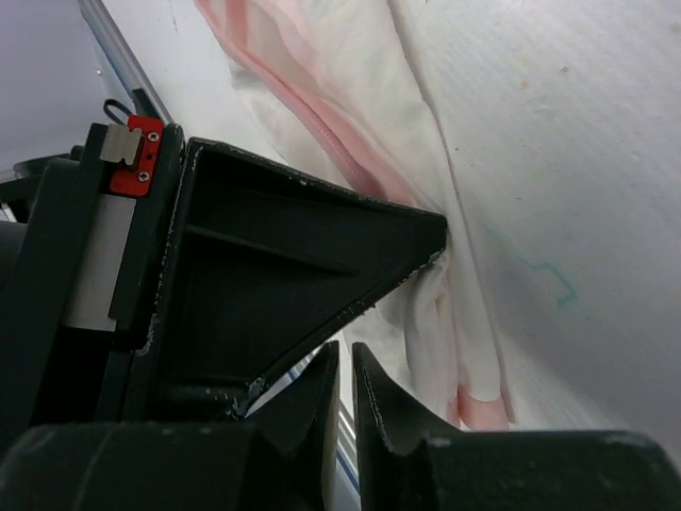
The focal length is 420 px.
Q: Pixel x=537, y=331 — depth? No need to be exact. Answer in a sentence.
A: The estimated depth of pixel x=537, y=331 from the camera is 5 in.
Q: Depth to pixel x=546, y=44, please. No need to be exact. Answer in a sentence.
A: Judging by eye, pixel x=546, y=44 is 4 in from the camera.
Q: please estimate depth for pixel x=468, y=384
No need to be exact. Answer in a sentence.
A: Seen from the camera, pixel x=468, y=384 lies at a depth of 6 in.
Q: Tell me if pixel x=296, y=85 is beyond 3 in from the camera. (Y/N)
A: Y.
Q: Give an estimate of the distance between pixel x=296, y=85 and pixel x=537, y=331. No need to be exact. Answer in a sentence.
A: distance from pixel x=296, y=85 to pixel x=537, y=331 is roughly 5 in
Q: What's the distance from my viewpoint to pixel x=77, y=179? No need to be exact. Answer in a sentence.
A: Pixel x=77, y=179 appears at a camera distance of 3 in.
